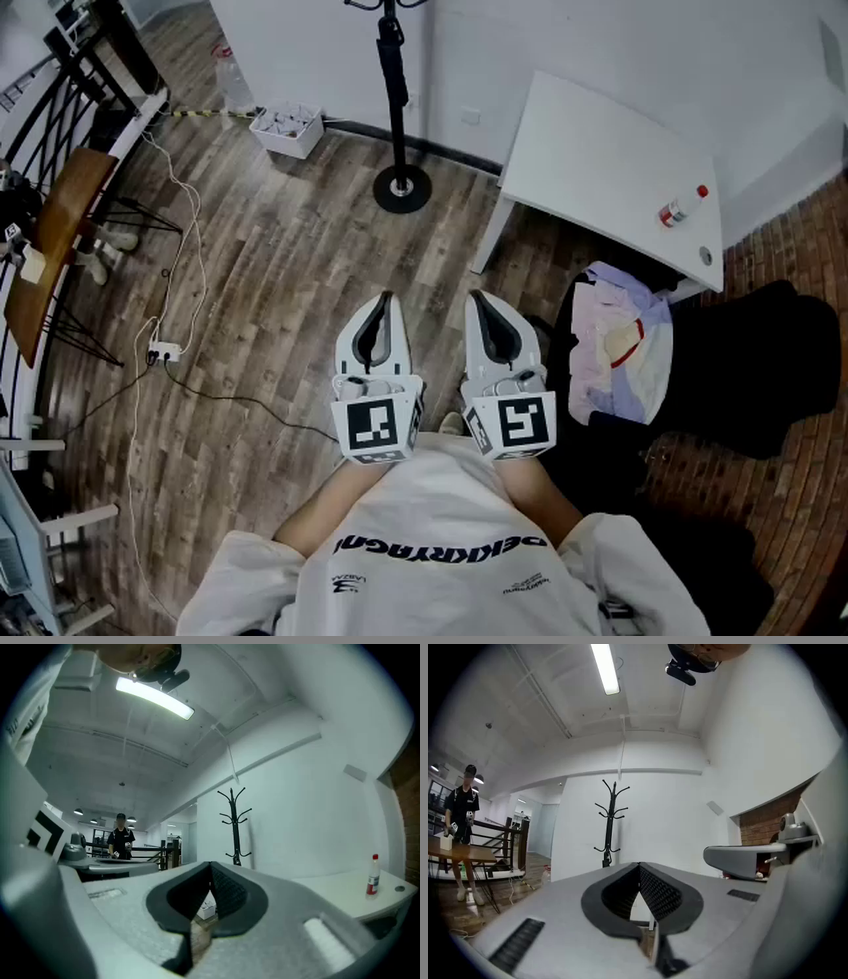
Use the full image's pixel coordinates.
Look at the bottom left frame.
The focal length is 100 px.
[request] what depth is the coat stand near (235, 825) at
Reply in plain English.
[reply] The coat stand near (235, 825) sits 0.99 meters from the camera.
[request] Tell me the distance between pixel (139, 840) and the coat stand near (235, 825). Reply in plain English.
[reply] The distance separating pixel (139, 840) and the coat stand near (235, 825) is roughly 7.85 meters.
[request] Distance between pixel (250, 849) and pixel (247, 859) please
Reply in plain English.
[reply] Taking depth into account, pixel (250, 849) and pixel (247, 859) are 0.13 meters apart.
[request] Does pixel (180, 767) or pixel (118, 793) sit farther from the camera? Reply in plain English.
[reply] Ranking pixel (180, 767) and pixel (118, 793) by depth, the farther comes out as pixel (118, 793).
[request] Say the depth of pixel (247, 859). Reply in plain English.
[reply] The depth of pixel (247, 859) is 1.11 meters.
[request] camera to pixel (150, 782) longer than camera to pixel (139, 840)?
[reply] no
